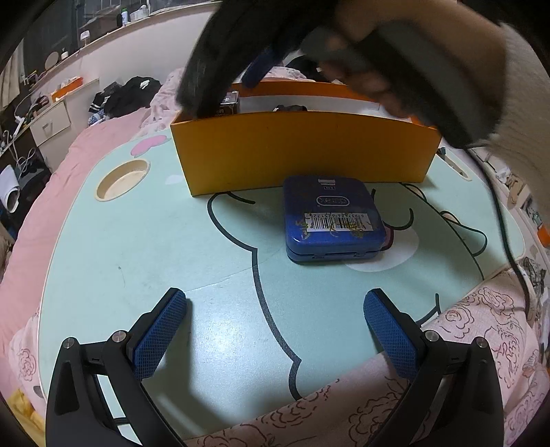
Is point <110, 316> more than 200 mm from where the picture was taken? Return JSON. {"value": false}
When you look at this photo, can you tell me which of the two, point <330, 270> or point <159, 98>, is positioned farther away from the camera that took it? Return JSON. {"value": "point <159, 98>"}
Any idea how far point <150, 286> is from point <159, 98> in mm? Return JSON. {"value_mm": 1001}
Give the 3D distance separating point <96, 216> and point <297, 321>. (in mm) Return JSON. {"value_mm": 202}
